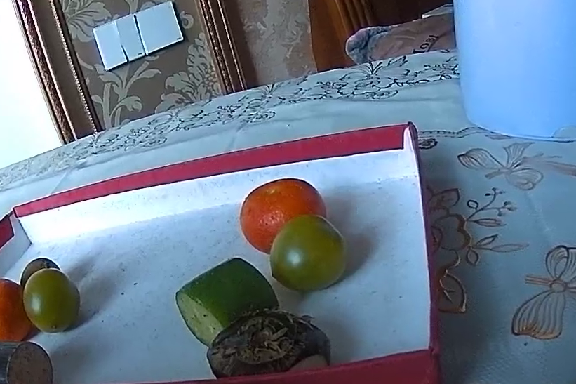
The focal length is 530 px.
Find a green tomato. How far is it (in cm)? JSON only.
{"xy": [309, 253], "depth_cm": 22.7}
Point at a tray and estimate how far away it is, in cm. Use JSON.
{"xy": [130, 240], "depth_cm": 32.8}
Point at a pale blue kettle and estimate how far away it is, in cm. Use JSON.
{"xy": [559, 28], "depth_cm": 30.3}
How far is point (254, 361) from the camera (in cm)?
17.8
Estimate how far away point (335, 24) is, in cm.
112.8
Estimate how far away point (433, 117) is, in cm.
40.8
